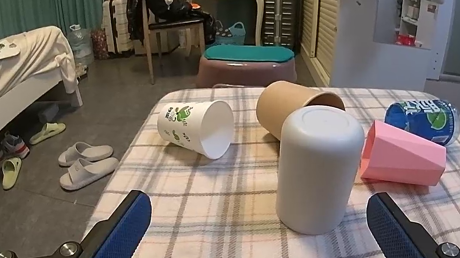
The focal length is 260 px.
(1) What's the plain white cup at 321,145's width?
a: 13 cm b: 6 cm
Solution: b
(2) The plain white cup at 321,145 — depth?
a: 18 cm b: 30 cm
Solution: a
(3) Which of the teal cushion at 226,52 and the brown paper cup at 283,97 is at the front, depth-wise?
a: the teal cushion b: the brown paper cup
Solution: b
